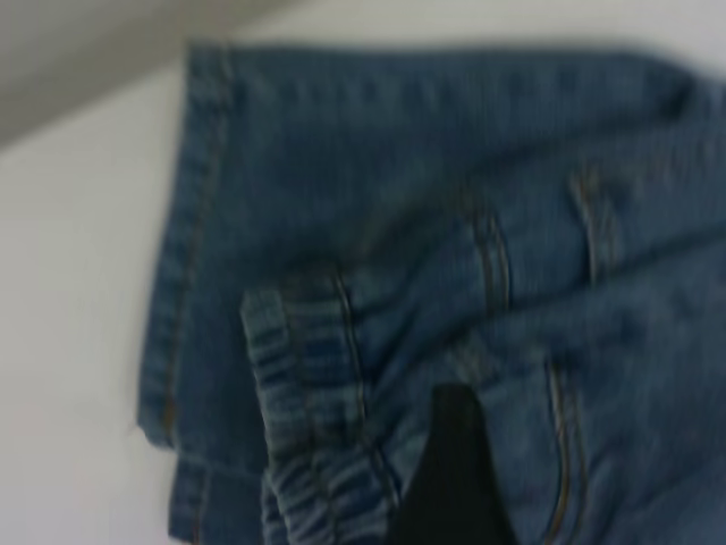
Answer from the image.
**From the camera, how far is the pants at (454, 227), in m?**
Roughly 0.314 m

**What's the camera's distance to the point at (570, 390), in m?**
Roughly 0.315 m

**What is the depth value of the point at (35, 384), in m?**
Roughly 0.322 m

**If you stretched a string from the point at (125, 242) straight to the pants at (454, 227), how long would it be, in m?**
Roughly 0.150 m

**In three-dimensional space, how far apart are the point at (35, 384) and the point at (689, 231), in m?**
Roughly 0.307 m

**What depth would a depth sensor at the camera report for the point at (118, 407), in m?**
Roughly 0.323 m

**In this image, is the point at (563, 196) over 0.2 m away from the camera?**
Yes

